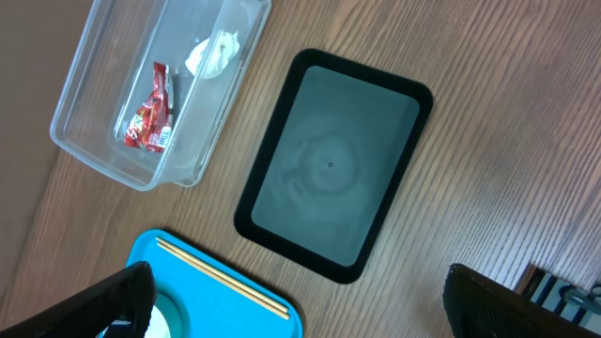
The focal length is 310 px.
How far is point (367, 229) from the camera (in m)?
0.419
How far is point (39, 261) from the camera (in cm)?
55.9
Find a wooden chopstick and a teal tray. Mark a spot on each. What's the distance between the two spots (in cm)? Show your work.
Wooden chopstick: at (230, 282), depth ≈ 46.0 cm
Teal tray: at (220, 314), depth ≈ 47.1 cm
Offset across the image ≈ 5.7 cm
Depth offset = 47.1 − 46.0 = 1.1 cm
Straight-line distance = √(offset across the image² + depth offset²) = √(5.7² + 1.1²) = 5.8 cm
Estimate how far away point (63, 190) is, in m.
0.544
